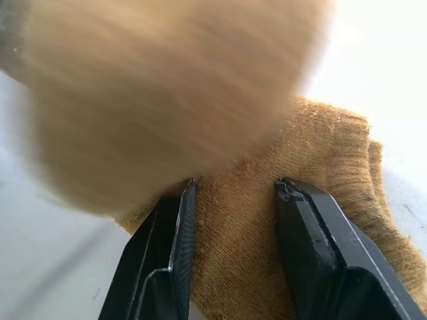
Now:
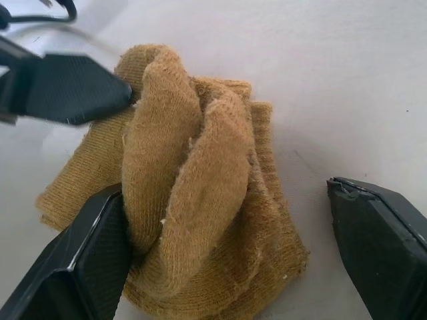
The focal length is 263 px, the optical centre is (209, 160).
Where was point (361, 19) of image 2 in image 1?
out of view
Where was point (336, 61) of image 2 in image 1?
out of view
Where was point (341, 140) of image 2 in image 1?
out of view
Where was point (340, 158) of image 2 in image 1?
out of view
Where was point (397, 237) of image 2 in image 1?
on the gripper
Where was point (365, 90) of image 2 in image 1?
out of view
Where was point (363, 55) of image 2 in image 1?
out of view
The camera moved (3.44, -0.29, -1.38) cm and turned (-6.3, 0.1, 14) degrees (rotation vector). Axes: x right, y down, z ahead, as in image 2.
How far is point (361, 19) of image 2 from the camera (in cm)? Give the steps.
Match in image 1: out of view, so can't triangulate
Estimated depth ≈ 13.4 cm
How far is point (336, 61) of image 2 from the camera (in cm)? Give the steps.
Match in image 1: out of view, so can't triangulate
Estimated depth ≈ 12.5 cm
